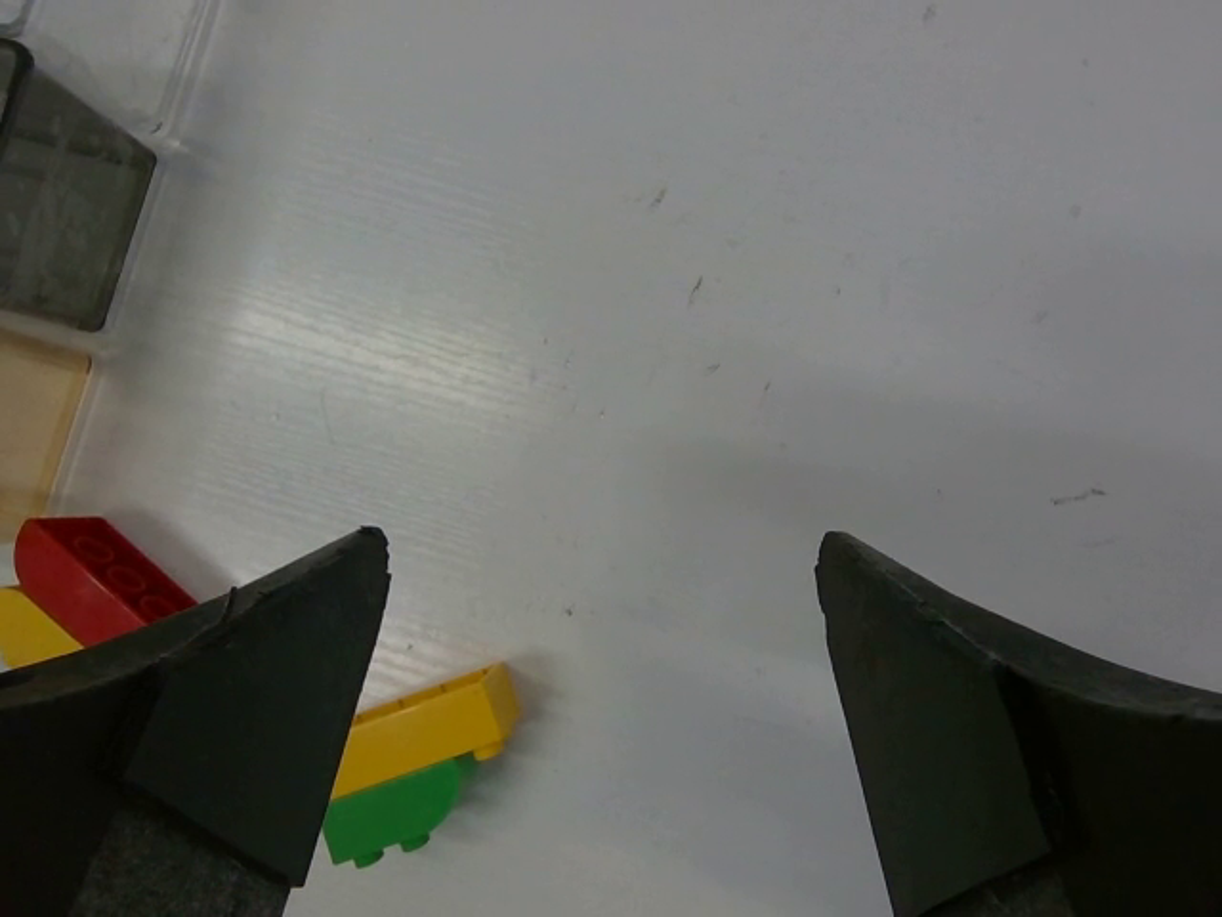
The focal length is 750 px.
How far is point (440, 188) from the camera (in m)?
0.28
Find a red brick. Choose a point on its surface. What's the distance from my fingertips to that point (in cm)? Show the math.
Where the fingertips would meet: pixel (599, 548), depth ≈ 14.9 cm
Red brick: pixel (86, 574), depth ≈ 24.4 cm
Ahead = object depth − fingertip depth = 24.4 − 14.9 = 9.5 cm
Right of the fingertips ≈ -17.2 cm
Down from the fingertips ≈ 2.1 cm
Straight-line distance = √(ahead² + right² + down²) = √(9.5² + (-17.2)² + 2.1²) = 19.8 cm
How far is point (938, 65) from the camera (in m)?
0.27
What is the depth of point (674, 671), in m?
0.26
